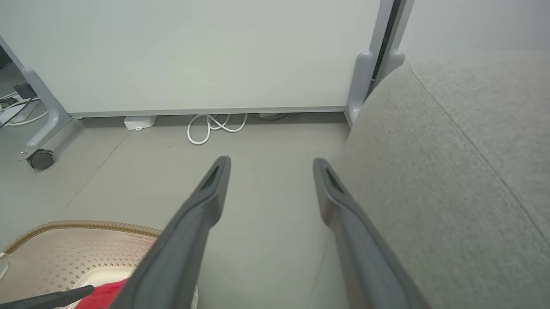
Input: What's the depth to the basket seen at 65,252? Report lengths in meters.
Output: 0.342 m
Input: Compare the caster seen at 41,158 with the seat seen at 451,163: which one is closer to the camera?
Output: the seat
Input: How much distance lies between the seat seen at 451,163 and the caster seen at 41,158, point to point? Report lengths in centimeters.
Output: 93.6 cm
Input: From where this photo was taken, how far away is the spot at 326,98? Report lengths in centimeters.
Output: 61.8 cm
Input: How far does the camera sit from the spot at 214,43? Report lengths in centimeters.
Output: 51.6 cm
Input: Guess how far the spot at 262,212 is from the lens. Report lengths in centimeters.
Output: 48.7 cm
